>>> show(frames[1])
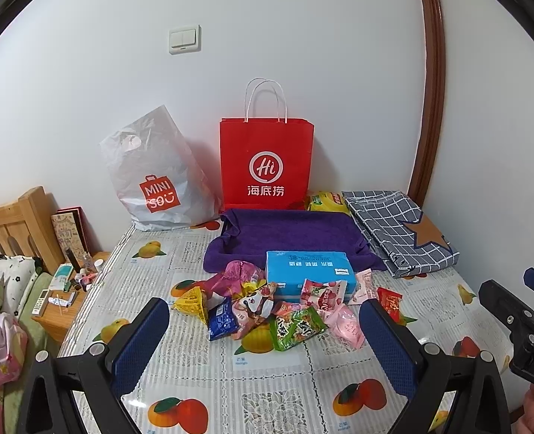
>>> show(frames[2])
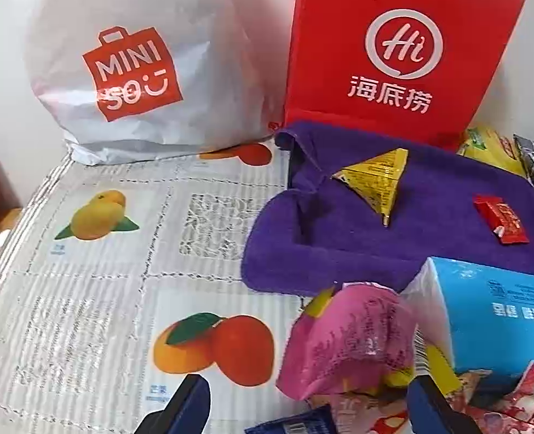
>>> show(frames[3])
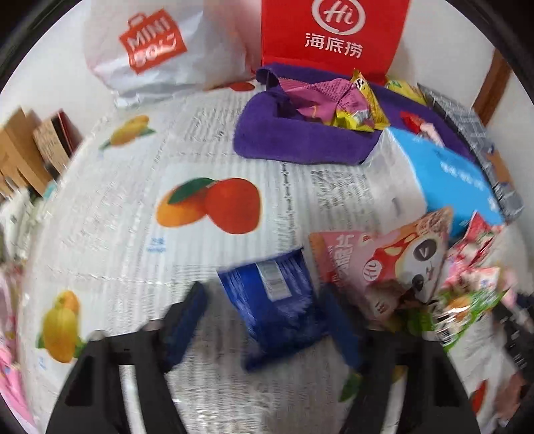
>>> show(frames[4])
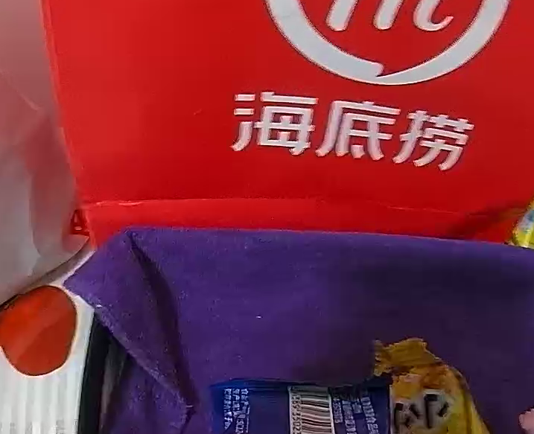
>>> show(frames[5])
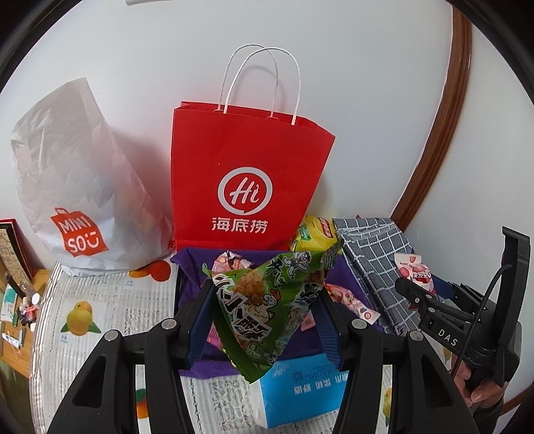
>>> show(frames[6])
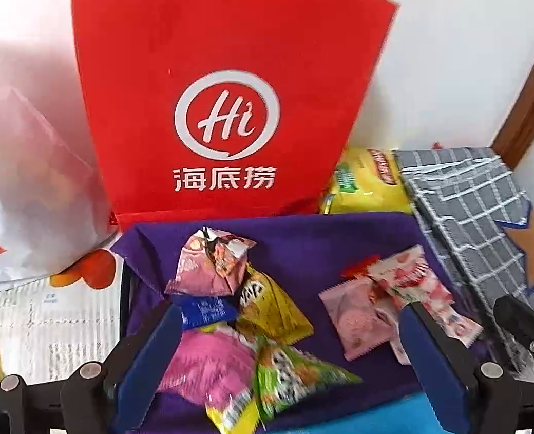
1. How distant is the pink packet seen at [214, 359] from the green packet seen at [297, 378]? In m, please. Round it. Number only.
0.06
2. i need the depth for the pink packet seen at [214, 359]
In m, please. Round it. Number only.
0.20
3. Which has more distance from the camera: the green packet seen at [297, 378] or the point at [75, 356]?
point at [75, 356]
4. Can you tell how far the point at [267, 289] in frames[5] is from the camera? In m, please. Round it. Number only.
0.09
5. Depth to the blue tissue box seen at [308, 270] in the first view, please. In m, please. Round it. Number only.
0.37
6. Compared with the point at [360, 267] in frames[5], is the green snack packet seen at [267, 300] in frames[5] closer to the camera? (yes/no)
Yes.
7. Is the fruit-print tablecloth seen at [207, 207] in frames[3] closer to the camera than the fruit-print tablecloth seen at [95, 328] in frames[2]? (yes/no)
Yes.
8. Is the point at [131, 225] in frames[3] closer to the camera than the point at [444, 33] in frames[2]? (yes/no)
Yes.
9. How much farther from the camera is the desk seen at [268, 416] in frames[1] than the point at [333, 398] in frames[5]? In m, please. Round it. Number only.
0.03
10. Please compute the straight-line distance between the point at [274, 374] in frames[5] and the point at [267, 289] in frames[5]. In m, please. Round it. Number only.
0.17
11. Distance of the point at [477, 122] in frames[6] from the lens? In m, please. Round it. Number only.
0.48
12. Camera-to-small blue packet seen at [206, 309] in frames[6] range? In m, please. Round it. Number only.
0.25
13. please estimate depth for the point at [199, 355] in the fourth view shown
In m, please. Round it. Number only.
0.19
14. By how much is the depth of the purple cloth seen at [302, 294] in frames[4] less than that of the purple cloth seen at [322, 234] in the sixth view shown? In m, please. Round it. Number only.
0.14
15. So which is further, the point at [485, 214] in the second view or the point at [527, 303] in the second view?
point at [485, 214] in the second view
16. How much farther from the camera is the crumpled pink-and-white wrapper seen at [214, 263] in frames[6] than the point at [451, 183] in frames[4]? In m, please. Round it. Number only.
0.06
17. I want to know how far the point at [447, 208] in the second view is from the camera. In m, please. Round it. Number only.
0.34
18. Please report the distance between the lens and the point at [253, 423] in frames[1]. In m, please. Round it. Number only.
0.19
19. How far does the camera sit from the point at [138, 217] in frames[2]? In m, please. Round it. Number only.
0.30
